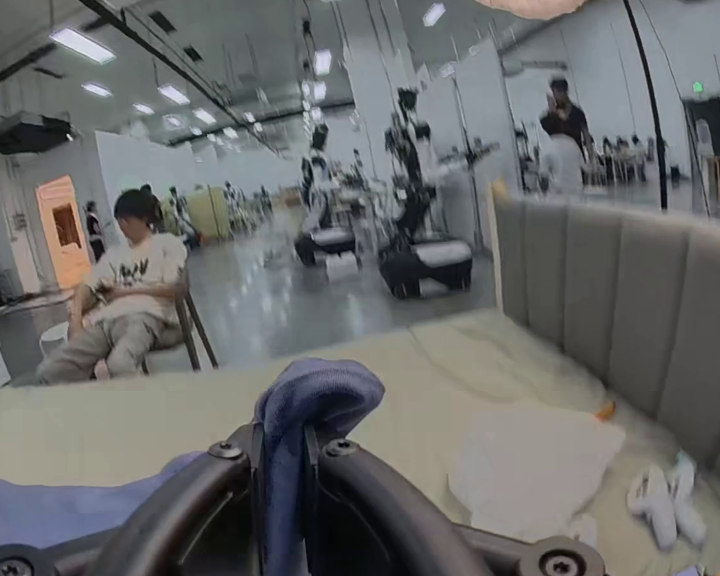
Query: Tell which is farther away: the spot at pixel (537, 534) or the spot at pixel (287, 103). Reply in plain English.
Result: Looking at the spot at pixel (537, 534) and the spot at pixel (287, 103), the one further back is the spot at pixel (287, 103).
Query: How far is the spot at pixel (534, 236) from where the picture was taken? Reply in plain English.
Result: The range from the camera to the spot at pixel (534, 236) is 0.86m.
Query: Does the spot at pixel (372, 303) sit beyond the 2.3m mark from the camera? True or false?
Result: true
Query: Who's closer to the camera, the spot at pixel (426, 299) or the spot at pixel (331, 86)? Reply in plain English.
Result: Between the spot at pixel (426, 299) and the spot at pixel (331, 86), the one closer to the camera is the spot at pixel (426, 299).
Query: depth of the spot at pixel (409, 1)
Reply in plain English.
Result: The camera is separated from the spot at pixel (409, 1) by 5.85m.
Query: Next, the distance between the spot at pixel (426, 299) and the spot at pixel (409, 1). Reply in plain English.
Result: Straight-line distance, the spot at pixel (426, 299) to the spot at pixel (409, 1): 6.63m.
